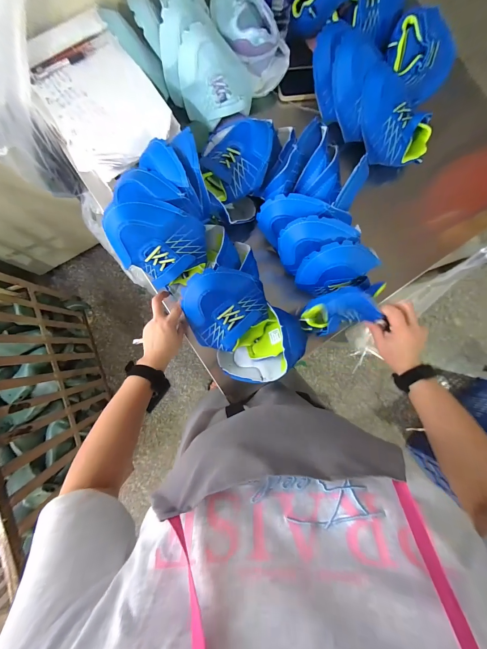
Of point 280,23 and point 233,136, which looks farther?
point 280,23

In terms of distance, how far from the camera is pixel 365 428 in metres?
1.373

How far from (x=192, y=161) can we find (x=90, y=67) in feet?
1.002

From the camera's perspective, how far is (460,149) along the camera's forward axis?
0.868 meters

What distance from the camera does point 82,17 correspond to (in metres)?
0.492

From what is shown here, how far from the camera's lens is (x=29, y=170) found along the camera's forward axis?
0.530 metres

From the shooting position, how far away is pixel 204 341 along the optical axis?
535mm

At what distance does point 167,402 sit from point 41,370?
1.880 feet

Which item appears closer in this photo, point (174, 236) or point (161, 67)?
point (174, 236)

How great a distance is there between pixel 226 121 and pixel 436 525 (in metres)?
0.738

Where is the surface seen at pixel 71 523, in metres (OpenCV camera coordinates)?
(-0.167, 0.194, 0.251)

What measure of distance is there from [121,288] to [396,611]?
1.446 metres

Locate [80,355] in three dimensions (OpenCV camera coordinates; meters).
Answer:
(-0.655, 0.123, 1.037)

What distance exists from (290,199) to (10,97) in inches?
20.54

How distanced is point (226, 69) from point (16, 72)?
0.371 metres

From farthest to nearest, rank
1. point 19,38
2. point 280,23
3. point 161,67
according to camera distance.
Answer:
point 280,23 > point 161,67 > point 19,38

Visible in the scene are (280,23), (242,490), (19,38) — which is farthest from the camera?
(280,23)

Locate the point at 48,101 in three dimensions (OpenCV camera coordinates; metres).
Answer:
(-0.370, -0.423, 0.489)

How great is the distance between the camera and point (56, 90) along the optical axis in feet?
1.609

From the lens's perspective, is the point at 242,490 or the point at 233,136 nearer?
the point at 242,490

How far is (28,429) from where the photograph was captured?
0.657 metres

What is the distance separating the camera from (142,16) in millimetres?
479

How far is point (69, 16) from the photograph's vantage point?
1.588ft
